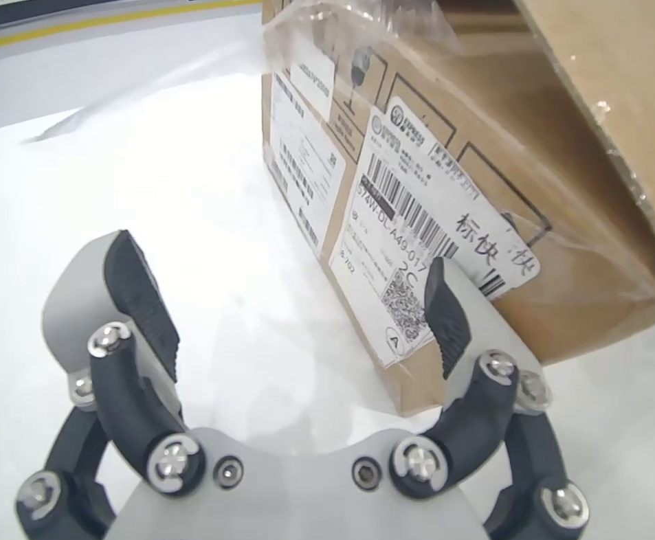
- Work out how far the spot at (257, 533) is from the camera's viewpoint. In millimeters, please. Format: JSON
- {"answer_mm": 53}
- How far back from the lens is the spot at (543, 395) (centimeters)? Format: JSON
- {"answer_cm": 8.6}
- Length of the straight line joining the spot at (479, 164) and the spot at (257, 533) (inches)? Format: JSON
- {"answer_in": 4.0}
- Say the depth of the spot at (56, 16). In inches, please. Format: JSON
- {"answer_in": 57.0}
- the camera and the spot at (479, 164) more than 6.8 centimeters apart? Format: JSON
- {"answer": true}
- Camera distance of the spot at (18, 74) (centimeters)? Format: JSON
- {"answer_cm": 120.3}
